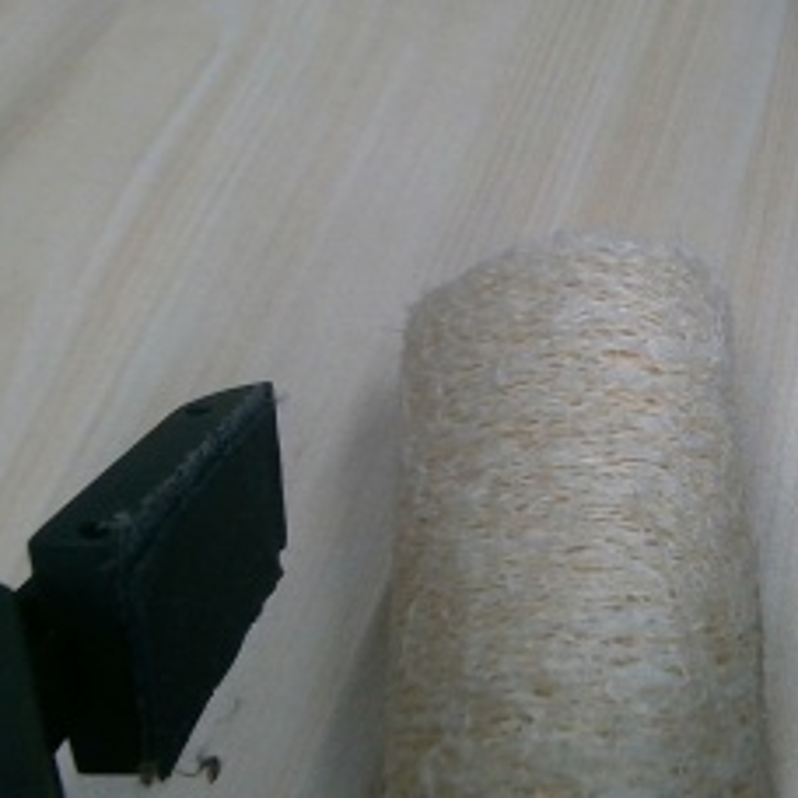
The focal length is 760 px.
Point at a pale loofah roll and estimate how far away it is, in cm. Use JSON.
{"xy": [575, 670], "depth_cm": 7.8}
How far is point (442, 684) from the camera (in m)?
0.083
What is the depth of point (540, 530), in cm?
8.4
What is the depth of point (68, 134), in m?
0.165
